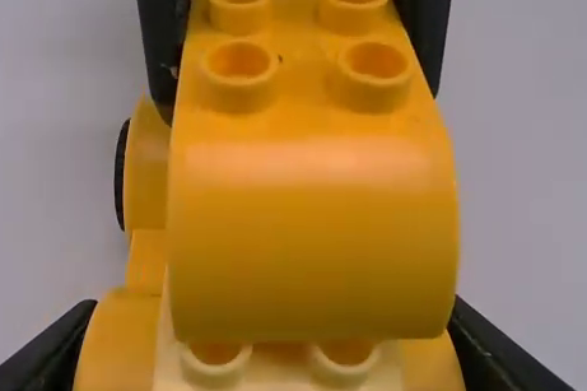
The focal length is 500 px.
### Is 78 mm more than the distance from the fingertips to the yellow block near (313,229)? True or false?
true

